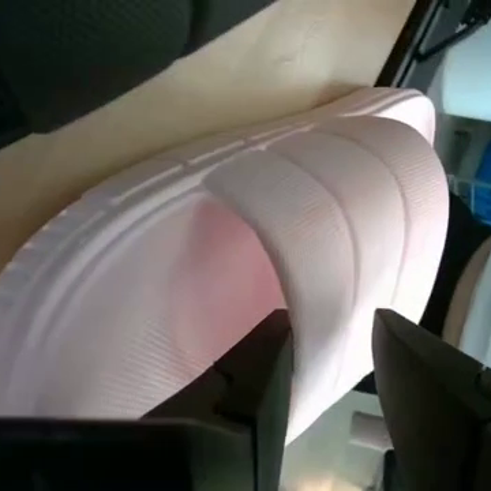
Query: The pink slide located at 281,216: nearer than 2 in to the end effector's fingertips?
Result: yes
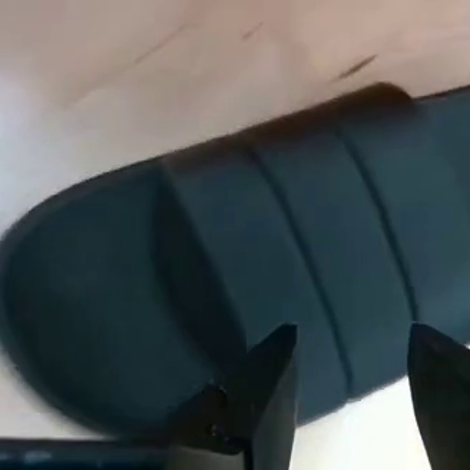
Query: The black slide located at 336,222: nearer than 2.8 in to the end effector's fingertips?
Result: yes
